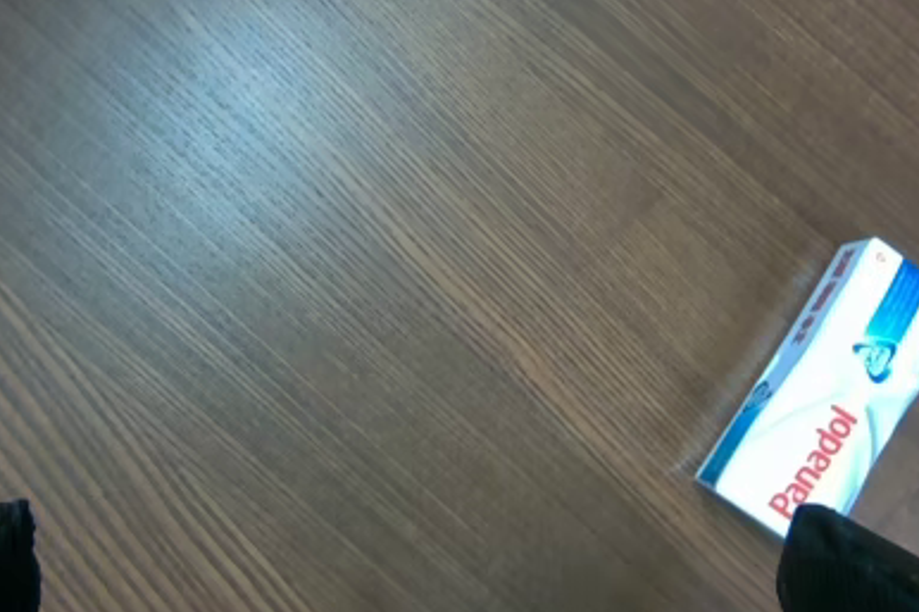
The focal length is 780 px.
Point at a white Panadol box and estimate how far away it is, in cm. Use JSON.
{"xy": [884, 317], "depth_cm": 30.0}
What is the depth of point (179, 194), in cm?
31.9
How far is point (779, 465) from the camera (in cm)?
29.3
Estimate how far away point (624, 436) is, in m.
0.318
